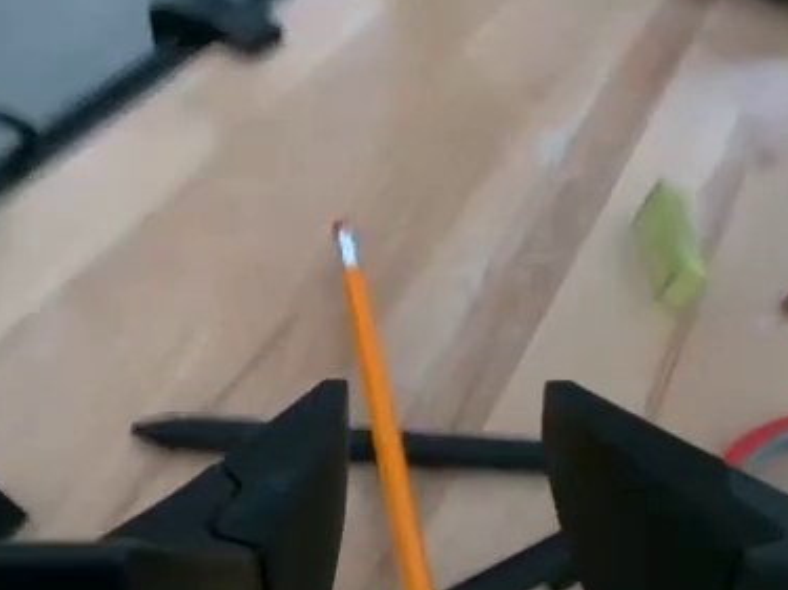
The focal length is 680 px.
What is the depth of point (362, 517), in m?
0.19
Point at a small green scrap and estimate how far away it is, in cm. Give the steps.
Position in the image: (669, 244)
Endpoints: (639, 256), (697, 237)
Apparent span = √((697 - 639)² + (256 - 237)²) = 61 px
True span ≈ 2.4 cm
Depth = focal length × true span / apparent span = 680 × 2.4 / 61 = 26.8 cm
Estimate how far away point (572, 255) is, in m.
0.26
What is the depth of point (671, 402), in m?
0.22
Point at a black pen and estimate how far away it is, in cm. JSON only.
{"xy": [438, 450], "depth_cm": 19.6}
